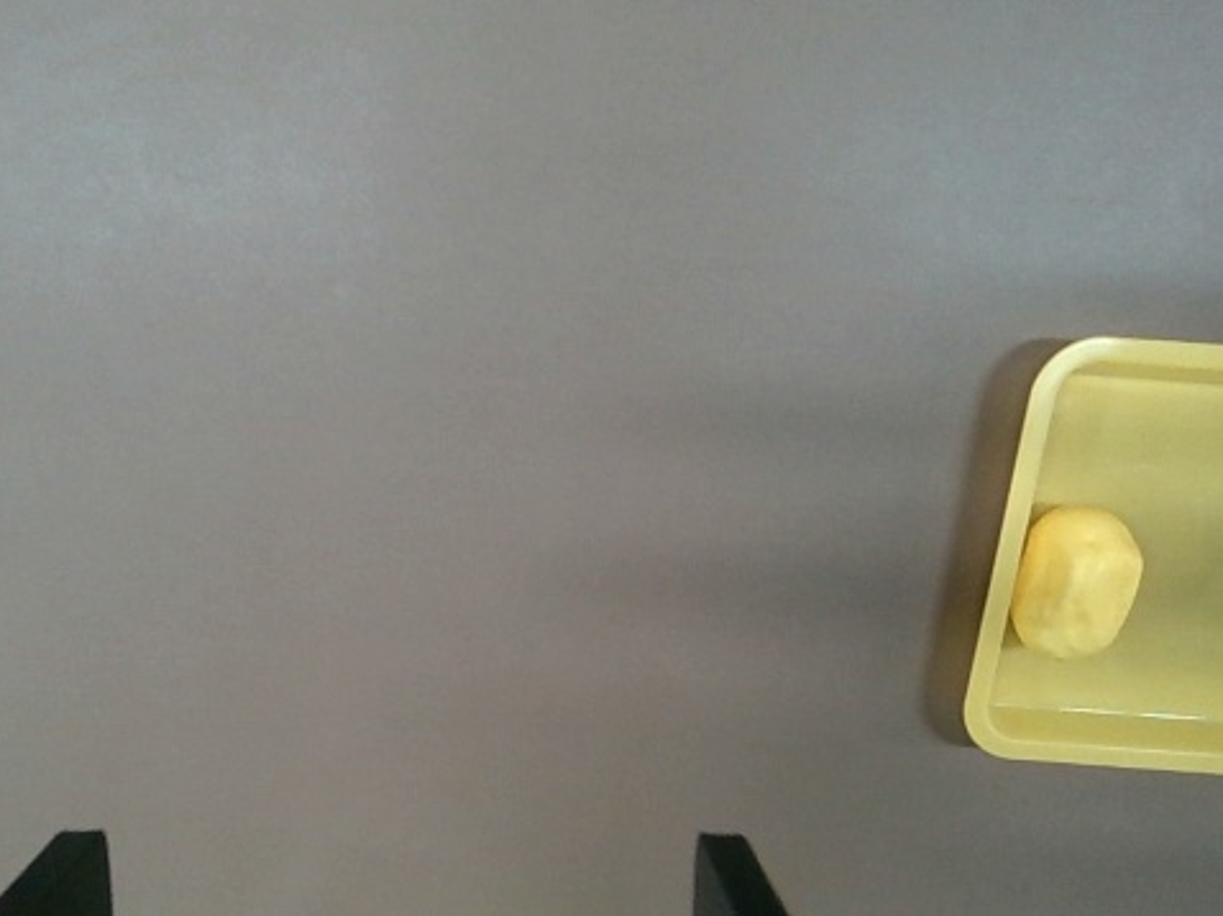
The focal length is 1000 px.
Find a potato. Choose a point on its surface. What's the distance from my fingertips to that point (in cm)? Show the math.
Where the fingertips would meet: at (403, 900), depth ≈ 16.4 cm
Potato: at (1080, 559), depth ≈ 54.4 cm
Ahead = object depth - fingertip depth = 54.4 - 16.4 = 38.0 cm
Right of the fingertips ≈ 35.0 cm
Down from the fingertips ≈ -4.4 cm
Total distance = sqrt(ahead^2 + right^2 + down^2) = sqrt(38.0^2 + 35.0^2 + (-4.4)^2) = 51.8 cm
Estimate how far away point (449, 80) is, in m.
0.536
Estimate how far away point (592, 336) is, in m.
0.566
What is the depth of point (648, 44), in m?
0.527
